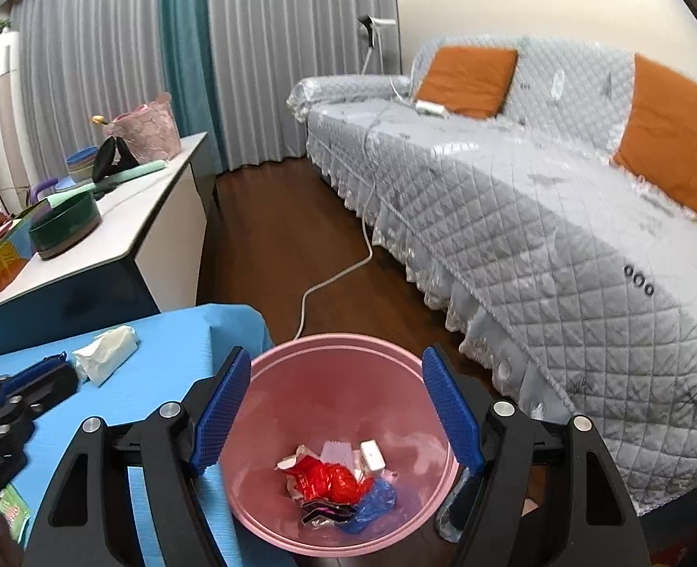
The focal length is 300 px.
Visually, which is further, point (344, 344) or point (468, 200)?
point (468, 200)

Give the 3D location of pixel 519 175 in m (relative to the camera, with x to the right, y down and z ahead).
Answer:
(0.278, -0.172, 0.399)

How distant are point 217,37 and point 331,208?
59.29 inches

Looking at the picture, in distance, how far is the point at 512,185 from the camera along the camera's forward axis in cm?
38.4

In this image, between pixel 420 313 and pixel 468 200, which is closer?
pixel 468 200

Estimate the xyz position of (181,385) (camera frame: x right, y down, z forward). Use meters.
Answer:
(-0.170, 0.106, 0.257)

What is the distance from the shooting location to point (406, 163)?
0.632 meters

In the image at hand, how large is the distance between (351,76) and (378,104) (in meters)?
0.343

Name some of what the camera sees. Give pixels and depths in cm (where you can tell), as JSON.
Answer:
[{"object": "white cable", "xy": [336, 276]}, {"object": "green packet", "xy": [10, 503]}, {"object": "grey quilted sofa", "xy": [529, 231], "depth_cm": 36.2}, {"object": "pink bin", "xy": [335, 345], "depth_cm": 35.4}, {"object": "red wrapper", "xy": [325, 479], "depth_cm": 36.6}, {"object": "blue table", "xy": [152, 395], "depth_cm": 24.4}]

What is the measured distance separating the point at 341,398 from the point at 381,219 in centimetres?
57.1

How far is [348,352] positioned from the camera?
0.355 m

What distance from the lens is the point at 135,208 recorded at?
0.397 metres

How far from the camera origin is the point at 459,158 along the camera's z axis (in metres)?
0.485

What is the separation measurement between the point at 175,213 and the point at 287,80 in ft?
5.661

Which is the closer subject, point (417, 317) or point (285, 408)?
point (285, 408)

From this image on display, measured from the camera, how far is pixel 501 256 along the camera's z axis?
17.05 inches

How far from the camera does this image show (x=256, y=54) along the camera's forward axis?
4.924ft

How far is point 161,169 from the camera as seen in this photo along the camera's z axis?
0.613 m
